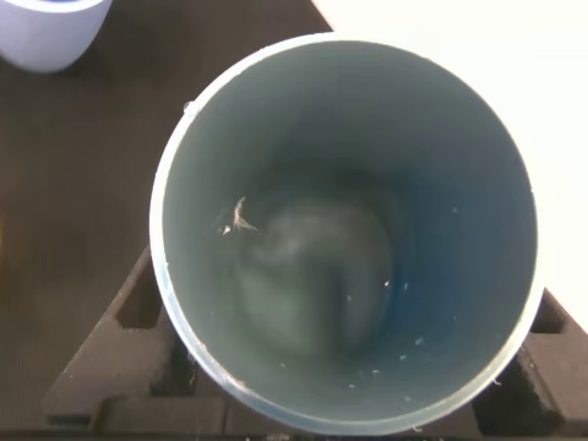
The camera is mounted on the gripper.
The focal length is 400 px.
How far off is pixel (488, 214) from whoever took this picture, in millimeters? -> About 84 mm
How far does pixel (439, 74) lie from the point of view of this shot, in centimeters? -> About 7.6 cm
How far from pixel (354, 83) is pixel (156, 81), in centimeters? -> About 26.3 cm
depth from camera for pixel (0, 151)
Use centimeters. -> About 25.1 cm
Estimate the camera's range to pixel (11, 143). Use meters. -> About 0.255 m
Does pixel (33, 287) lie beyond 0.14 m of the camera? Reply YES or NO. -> YES
